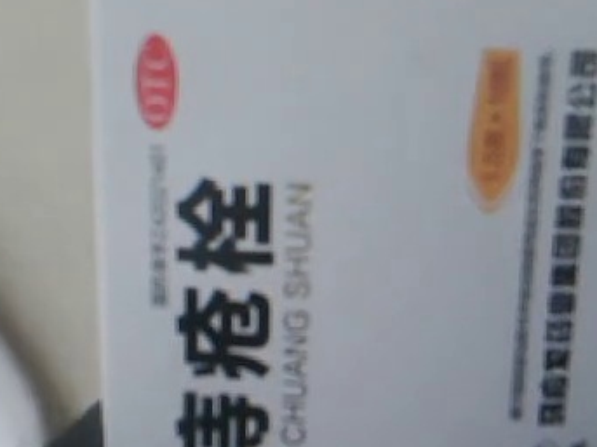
**Question:** Quick one: depth of pixel (53, 247)?
A. 8.4 centimetres
B. 34.0 centimetres
C. 16.9 centimetres
D. 4.2 centimetres
**Answer:** C

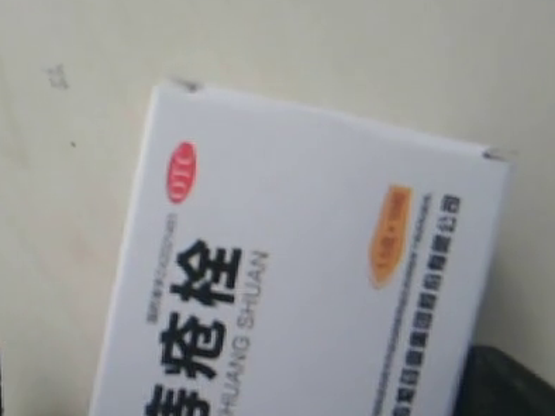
**Question:** Quick one: depth of pixel (168, 272)?
A. 38.8 centimetres
B. 10.3 centimetres
C. 16.0 centimetres
D. 25.0 centimetres
**Answer:** B

